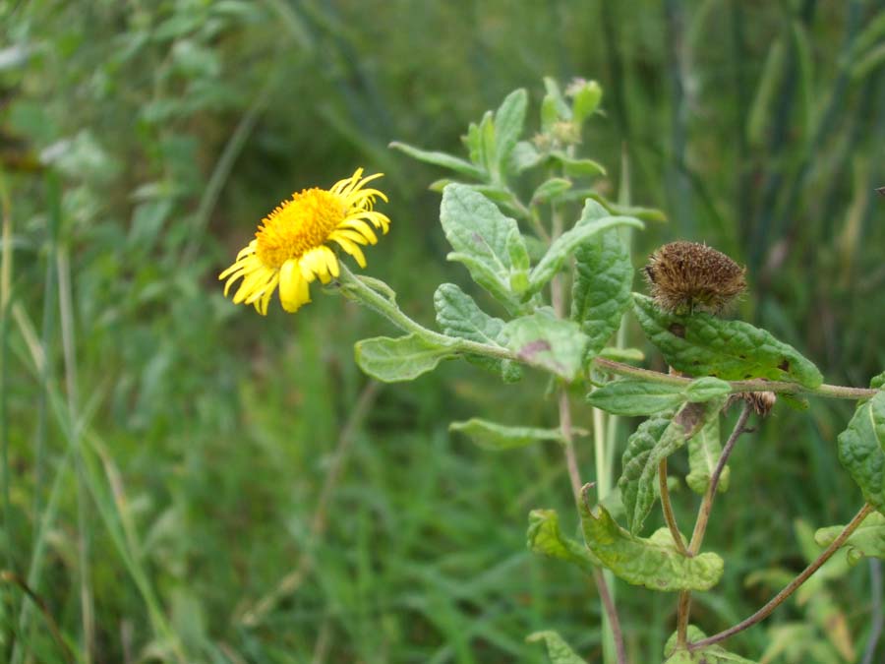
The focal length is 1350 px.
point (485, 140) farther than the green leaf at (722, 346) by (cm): 3.5
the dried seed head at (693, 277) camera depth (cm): 17.6
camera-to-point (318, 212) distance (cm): 18.8
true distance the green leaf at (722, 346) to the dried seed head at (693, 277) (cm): 1.0
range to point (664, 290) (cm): 17.9
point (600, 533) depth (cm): 18.5
